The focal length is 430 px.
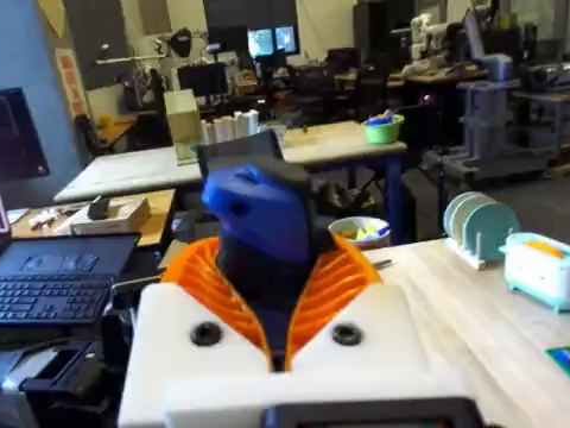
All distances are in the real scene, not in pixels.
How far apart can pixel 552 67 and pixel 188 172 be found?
3136 mm

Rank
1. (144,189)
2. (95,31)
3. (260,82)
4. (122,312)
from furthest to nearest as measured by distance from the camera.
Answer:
(260,82) → (95,31) → (144,189) → (122,312)

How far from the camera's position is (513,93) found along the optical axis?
3.61 meters

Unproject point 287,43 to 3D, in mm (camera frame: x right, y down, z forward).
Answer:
(33, -1991, 5043)

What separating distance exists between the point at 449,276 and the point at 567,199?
289.9 centimetres

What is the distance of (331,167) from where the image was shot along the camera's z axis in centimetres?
224.9

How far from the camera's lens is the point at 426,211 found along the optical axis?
10.424 ft

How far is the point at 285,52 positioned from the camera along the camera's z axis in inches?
198.88

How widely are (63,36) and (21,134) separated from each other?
160.0 cm

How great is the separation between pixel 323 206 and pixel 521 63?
2.26 m

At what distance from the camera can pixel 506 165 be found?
138.87 inches

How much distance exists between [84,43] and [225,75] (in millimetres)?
1174

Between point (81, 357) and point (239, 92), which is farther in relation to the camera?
point (239, 92)

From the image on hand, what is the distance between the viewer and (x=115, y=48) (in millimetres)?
3839

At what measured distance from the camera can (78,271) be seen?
0.94 m

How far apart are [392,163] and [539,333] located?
5.572ft

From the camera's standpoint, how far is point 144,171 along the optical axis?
2.22 m

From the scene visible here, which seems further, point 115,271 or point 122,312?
point 115,271

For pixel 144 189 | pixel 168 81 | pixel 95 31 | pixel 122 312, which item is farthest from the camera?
pixel 168 81

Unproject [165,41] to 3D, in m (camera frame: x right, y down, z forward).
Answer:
(-1.139, -1.651, 4.087)

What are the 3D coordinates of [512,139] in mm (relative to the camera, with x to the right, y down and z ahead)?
(2000, -656, 3882)

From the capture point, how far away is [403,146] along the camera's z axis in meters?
2.27

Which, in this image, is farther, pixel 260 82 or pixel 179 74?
pixel 260 82
